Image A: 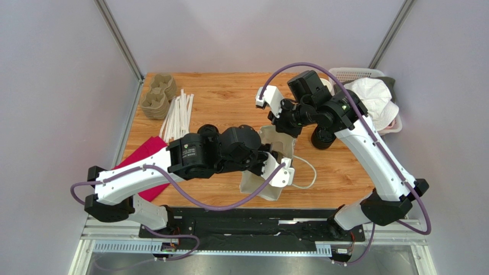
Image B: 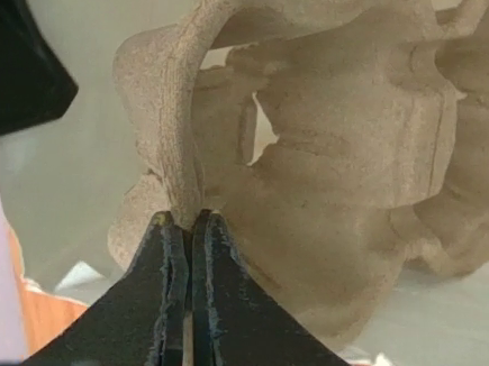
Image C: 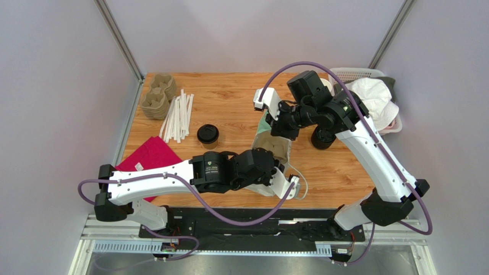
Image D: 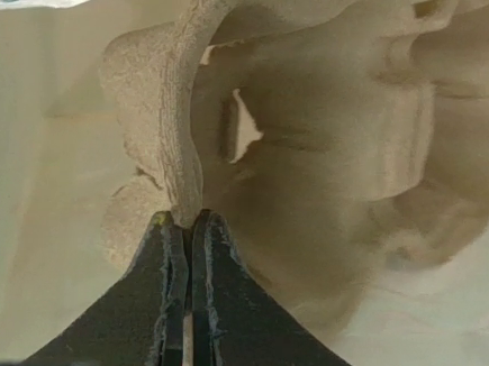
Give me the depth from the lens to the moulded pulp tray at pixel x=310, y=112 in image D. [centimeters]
about 17.6 centimeters
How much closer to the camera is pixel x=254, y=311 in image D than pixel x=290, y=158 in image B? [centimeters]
9.1 centimeters
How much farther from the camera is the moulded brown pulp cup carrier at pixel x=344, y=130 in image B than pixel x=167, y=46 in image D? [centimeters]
4.3 centimeters
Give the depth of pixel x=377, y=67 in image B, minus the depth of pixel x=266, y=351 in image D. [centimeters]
9.0 centimeters
